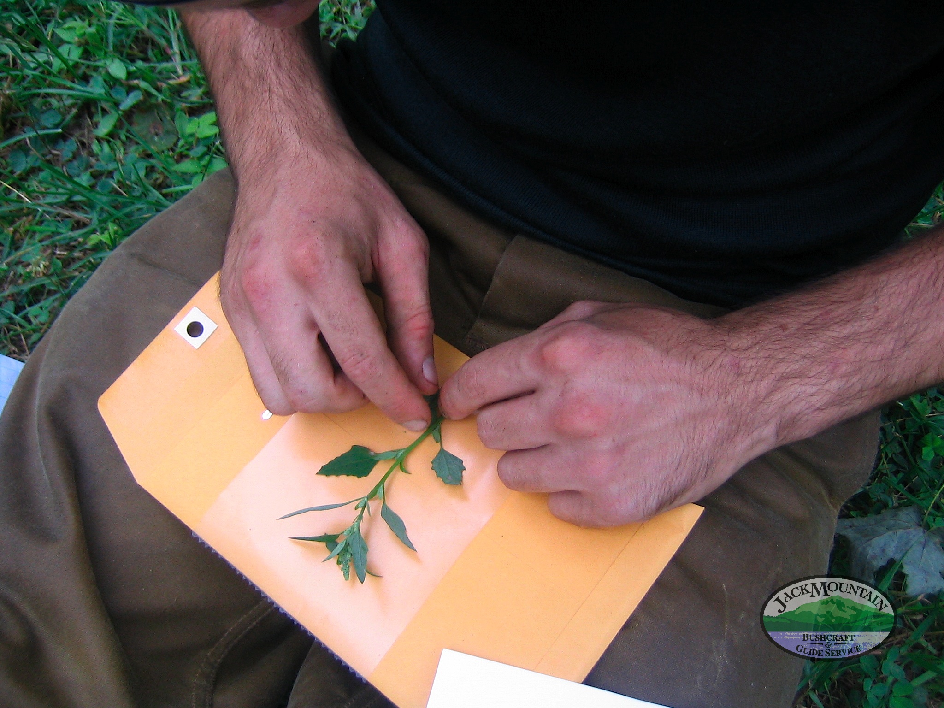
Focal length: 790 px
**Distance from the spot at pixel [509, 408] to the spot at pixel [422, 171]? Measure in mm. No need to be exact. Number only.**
152

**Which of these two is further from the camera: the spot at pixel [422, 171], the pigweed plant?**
spot at pixel [422, 171]

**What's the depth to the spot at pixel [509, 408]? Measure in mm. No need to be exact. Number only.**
353

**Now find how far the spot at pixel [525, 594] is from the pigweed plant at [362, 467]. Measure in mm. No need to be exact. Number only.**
94

